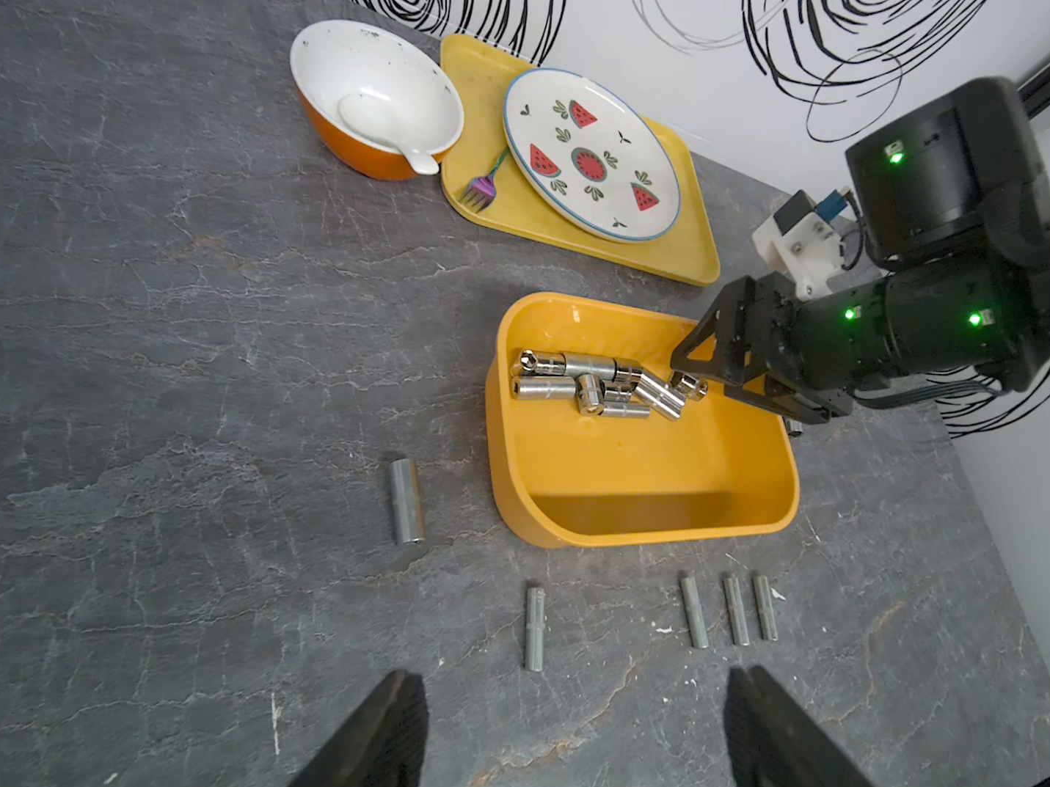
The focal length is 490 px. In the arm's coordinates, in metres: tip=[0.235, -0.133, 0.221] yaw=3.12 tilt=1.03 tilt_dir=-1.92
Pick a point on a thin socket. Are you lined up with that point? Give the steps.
Thin socket: pixel (410, 528)
Where the gripper would land, going straight down: (383, 688)
Error right in the image ≈ 0.000 m
Error up in the image ≈ 0.078 m
Image right, in the arm's axes = (cos(yaw), sin(yaw)) = (cos(3.12), sin(3.12)) = (-1.000, 0.022)
Image up, in the arm's axes = (-sin(yaw), cos(yaw)) = (-0.022, -1.000)
Move = error right × image right + error up × image up = 0.000 × (-1.000, 0.022) + 0.078 × (-0.022, -1.000) = (-0.002, -0.078) m
Goal = tip + move = (0.235, -0.133) + (-0.002, -0.078) = (0.233, -0.211) m
Length of the move = √((-0.002)² + (-0.078)²) = 0.078 m
Lined up (within 0.02 m)? 0.078 ≥ 0.02, so no
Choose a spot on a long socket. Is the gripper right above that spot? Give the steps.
Long socket: pixel (532, 593)
Where the gripper would land, going straight down: (383, 688)
Error right in the image ≈ 0.081 m
Error up in the image ≈ 0.050 m
Image right, in the arm's axes = (cos(yaw), sin(yaw)) = (cos(3.12), sin(3.12)) = (-1.000, 0.022)
Image up, in the arm's axes = (-sin(yaw), cos(yaw)) = (-0.022, -1.000)
Move = error right × image right + error up × image up = 0.081 × (-1.000, 0.022) + 0.050 × (-0.022, -1.000) = (-0.082, -0.048) m
Goal = tip + move = (0.235, -0.133) + (-0.082, -0.048) = (0.153, -0.181) m
Length of the move = √((-0.082)² + (-0.048)²) = 0.095 m
Lined up (within 0.02 m)? 0.095 ≥ 0.02, so no
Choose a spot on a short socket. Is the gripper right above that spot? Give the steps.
Short socket: pixel (527, 388)
Where the gripper would land, going straight down: (383, 688)
Error right in the image ≈ 0.067 m
Error up in the image ≈ 0.182 m
Image right, in the arm's axes = (cos(yaw), sin(yaw)) = (cos(3.12), sin(3.12)) = (-1.000, 0.022)
Image up, in the arm's axes = (-sin(yaw), cos(yaw)) = (-0.022, -1.000)
Move = error right × image right + error up × image up = 0.067 × (-1.000, 0.022) + 0.182 × (-0.022, -1.000) = (-0.071, -0.181) m
Goal = tip + move = (0.235, -0.133) + (-0.071, -0.181) = (0.164, -0.314) m
Length of the move = √((-0.071)² + (-0.181)²) = 0.194 m
Lined up (within 0.02 m)? 0.194 ≥ 0.02, so no
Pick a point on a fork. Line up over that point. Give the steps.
Fork: pixel (478, 195)
Where the gripper would land, going straight down: (383, 688)
Error right in the image ≈ 0.016 m
Error up in the image ≈ 0.352 m
Image right, in the arm's axes = (cos(yaw), sin(yaw)) = (cos(3.12), sin(3.12)) = (-1.000, 0.022)
Image up, in the arm's axes = (-sin(yaw), cos(yaw)) = (-0.022, -1.000)
Move = error right × image right + error up × image up = 0.016 × (-1.000, 0.022) + 0.352 × (-0.022, -1.000) = (-0.024, -0.352) m
Goal = tip + move = (0.235, -0.133) + (-0.024, -0.352) = (0.211, -0.485) m
Length of the move = √((-0.024)² + (-0.352)²) = 0.353 m
Lined up before moving (within 0.02 m)? 0.353 ≥ 0.02, so no
